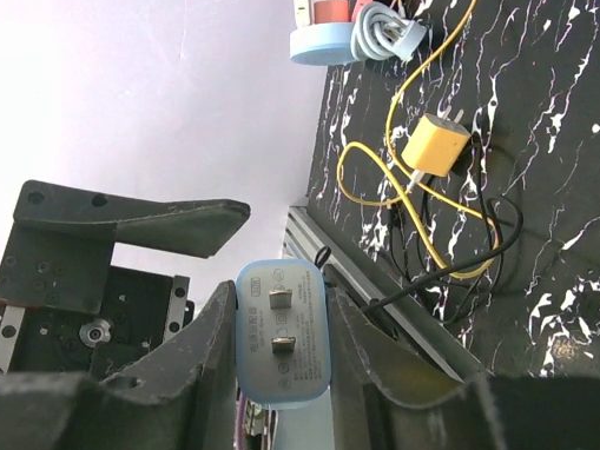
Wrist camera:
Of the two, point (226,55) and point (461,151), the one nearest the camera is point (461,151).
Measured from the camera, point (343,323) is 0.11 m away.
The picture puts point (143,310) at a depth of 0.25 m.
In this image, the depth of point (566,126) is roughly 0.31 m.
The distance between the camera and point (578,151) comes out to 0.30 m.
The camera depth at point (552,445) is 0.03 m.
